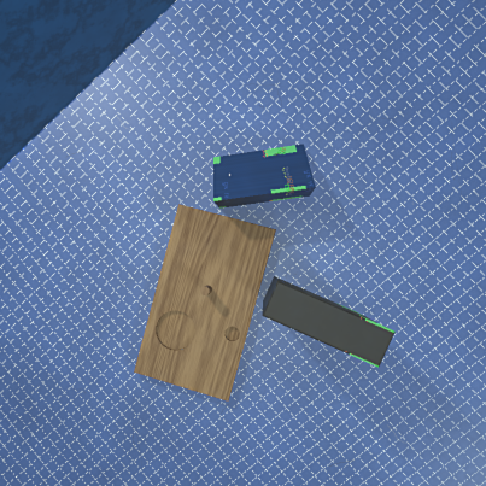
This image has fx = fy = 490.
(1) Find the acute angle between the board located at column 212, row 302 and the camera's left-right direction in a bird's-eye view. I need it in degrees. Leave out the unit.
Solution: 75
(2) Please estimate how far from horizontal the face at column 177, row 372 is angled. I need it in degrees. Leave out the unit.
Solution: 0
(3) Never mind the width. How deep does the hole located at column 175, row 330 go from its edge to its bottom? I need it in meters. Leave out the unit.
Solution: 0.003
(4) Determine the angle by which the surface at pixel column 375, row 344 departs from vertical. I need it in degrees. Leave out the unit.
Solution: 90
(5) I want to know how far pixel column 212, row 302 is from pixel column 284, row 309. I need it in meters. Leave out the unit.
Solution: 0.116
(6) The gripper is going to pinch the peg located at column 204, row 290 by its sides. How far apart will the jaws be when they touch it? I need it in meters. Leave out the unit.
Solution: 0.007
